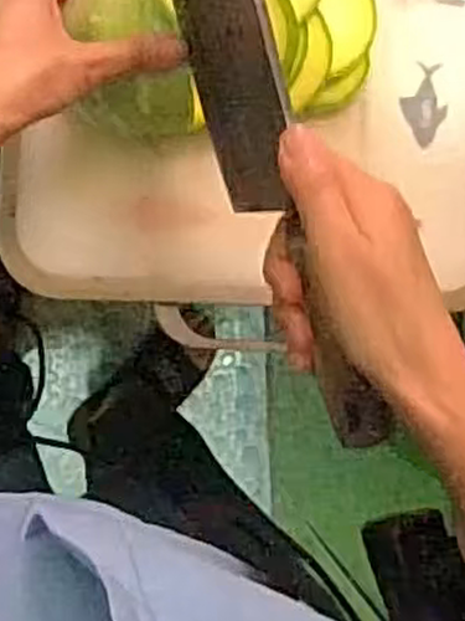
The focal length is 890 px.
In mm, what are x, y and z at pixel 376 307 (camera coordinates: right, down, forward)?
(58, -2, 367)

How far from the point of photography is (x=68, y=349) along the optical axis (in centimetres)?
128.1

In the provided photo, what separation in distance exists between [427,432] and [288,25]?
0.799 feet

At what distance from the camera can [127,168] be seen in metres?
0.516

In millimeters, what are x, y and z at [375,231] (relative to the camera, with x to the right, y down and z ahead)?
(59, -33, 370)

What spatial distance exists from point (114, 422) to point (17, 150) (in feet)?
2.160

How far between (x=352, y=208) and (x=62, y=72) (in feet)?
0.506

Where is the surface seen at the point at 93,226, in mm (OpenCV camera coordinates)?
(-82, -50, 520)

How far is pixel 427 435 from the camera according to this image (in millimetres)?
370

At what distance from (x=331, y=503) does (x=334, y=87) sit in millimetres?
882

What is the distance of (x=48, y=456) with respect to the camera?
74.2cm

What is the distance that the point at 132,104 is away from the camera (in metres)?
0.480

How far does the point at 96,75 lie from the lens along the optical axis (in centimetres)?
42.9

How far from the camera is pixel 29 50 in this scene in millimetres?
403

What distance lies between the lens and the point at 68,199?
1.694 feet

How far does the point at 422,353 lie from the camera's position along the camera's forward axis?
0.373 meters
